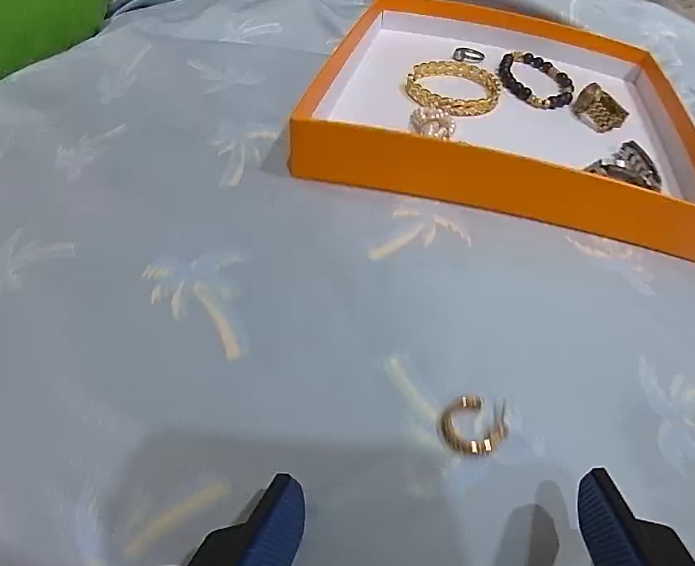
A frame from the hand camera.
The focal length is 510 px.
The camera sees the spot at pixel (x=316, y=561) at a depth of 11.1 centimetres.
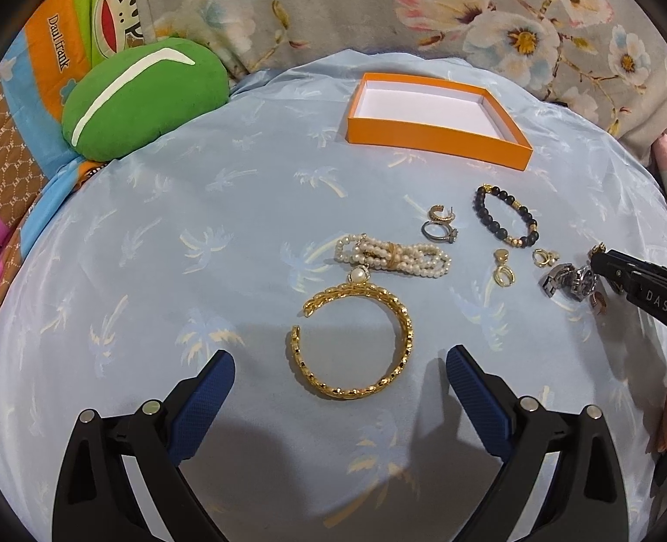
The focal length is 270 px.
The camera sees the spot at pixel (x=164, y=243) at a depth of 17.7 centimetres.
